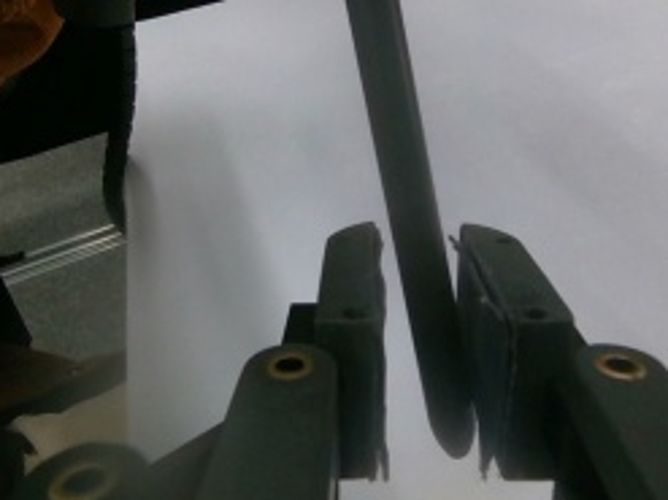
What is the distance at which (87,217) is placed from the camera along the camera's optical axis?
1325mm

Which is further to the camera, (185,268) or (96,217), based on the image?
(96,217)

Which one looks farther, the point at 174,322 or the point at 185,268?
the point at 185,268

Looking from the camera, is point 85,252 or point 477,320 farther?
point 85,252

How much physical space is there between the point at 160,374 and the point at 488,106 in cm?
20.1

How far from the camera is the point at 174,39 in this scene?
0.43 meters

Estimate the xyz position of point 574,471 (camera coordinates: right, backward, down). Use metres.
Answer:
(0.027, -0.064, 0.025)

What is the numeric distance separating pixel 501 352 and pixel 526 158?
208 millimetres

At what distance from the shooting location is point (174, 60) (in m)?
0.41

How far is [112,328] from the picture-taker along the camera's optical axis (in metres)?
1.10

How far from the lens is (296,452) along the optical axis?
2.25 inches

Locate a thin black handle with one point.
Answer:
(401, 158)

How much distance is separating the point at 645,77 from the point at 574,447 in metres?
0.28

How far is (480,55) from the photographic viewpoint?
1.097 feet

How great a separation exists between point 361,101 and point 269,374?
272 millimetres

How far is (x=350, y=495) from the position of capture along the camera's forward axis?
0.17 meters

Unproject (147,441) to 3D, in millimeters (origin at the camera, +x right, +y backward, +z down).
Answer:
(-61, -199, 63)

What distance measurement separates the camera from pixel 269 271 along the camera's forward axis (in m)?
0.24
